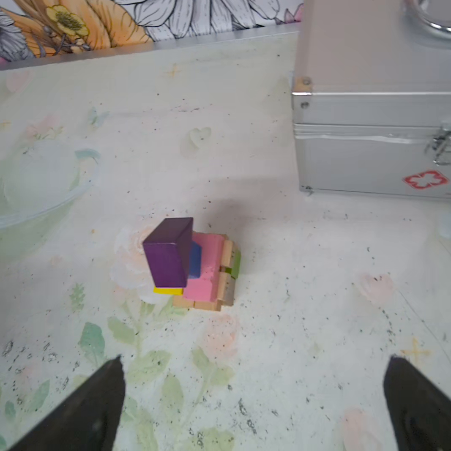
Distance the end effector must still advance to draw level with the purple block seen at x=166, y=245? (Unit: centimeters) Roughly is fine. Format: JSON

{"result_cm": 12}

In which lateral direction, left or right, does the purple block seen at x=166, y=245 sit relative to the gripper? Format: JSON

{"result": "left"}

